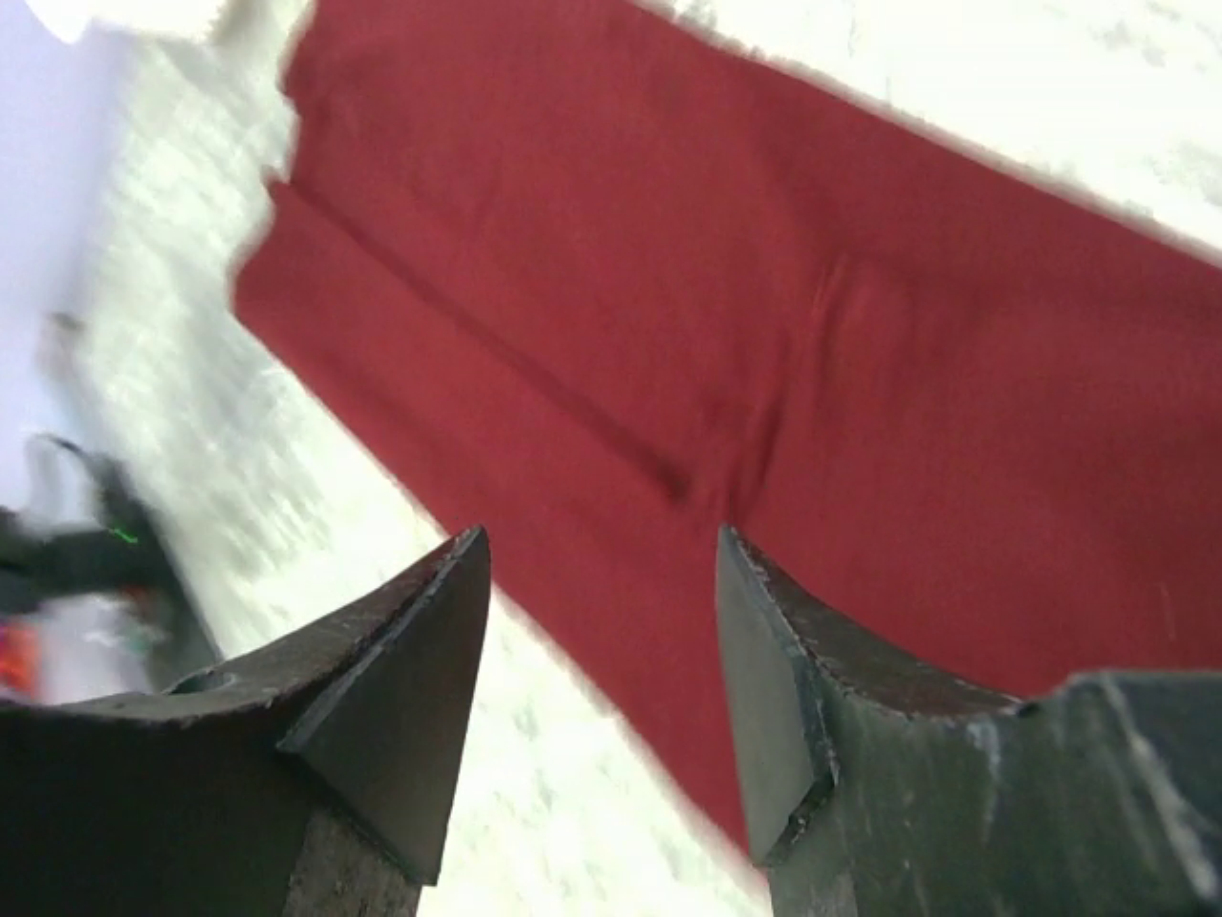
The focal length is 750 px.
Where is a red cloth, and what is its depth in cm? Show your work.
Pixel: (631, 291)
Opposite edges: (606, 693), (869, 113)
Size in pixels = √((869 − 606)² + (693 − 113)²) = 637 px
Actual size ≈ 23.4 cm
Distance from the camera = focal length × actual size / size in pixels = 750 × 23.4 / 637 = 27.6 cm
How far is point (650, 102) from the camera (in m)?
0.281
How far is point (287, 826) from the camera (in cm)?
6.3
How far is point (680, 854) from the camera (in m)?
0.299
